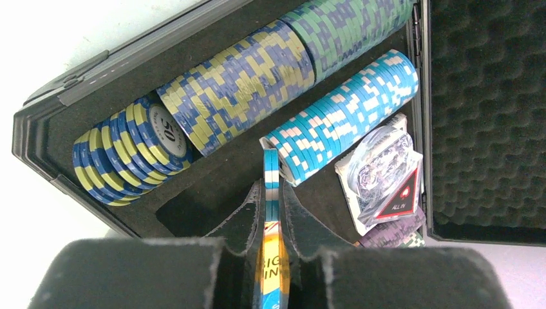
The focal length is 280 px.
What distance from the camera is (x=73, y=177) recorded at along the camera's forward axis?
0.12 m

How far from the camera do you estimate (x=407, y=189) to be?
229mm

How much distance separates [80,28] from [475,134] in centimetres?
29.6

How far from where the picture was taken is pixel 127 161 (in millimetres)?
113

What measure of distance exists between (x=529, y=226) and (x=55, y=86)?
0.43 m

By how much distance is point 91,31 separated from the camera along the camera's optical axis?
0.14 metres

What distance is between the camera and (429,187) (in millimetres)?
276

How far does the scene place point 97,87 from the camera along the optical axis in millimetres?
108

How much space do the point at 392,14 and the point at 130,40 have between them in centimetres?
13.6

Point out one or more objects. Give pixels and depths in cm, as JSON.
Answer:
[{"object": "yellow-blue disc", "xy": [170, 132], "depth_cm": 13.3}, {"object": "wrapped card deck", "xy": [376, 164], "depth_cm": 19.6}, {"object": "light-blue striped chip", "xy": [272, 168], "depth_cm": 13.9}, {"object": "triangular token", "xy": [400, 196], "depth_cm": 22.8}]

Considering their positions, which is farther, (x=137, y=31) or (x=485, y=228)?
(x=485, y=228)

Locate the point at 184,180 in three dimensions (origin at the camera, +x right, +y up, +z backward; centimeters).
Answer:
(-4.7, -1.3, -14.4)

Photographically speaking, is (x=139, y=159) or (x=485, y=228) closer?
(x=139, y=159)

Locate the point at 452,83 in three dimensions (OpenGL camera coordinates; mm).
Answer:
(137, 55, -212)

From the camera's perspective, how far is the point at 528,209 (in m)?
0.29

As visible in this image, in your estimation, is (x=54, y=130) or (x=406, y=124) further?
(x=406, y=124)

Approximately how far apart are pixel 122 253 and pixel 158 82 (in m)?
0.10

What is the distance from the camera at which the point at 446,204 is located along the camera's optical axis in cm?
31.2
